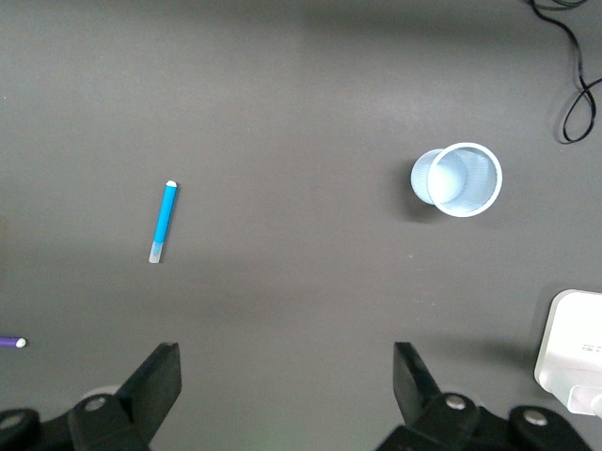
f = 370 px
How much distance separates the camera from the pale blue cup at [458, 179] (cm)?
about 52.5cm
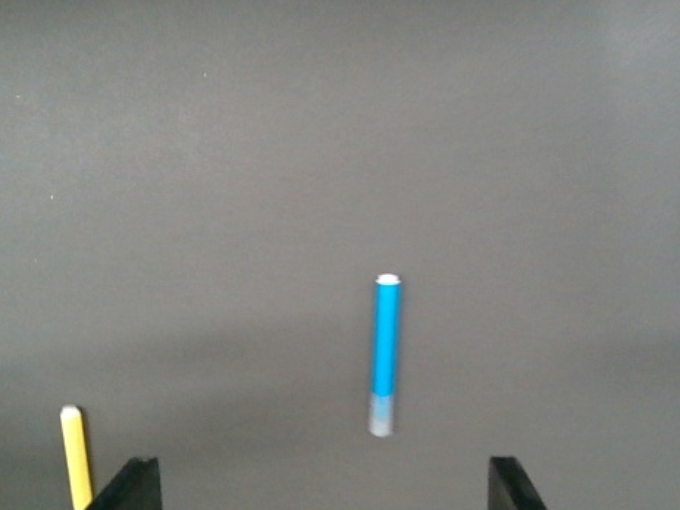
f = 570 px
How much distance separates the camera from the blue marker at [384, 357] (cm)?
about 45.1cm
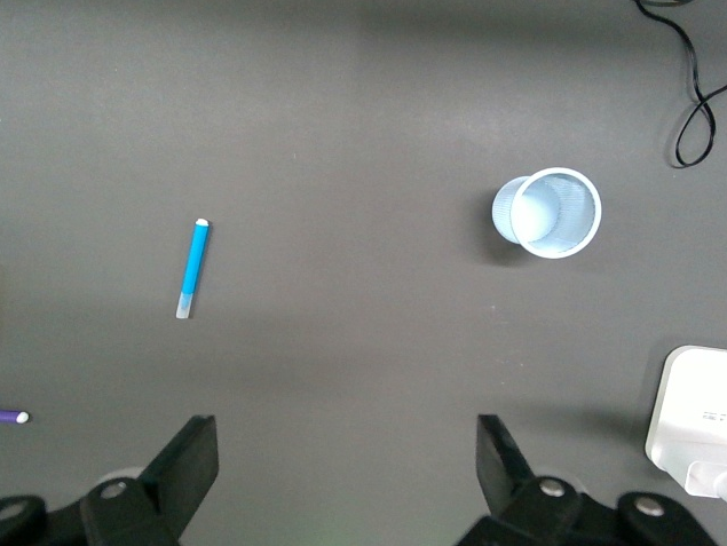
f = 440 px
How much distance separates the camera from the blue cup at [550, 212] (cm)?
about 52.4cm
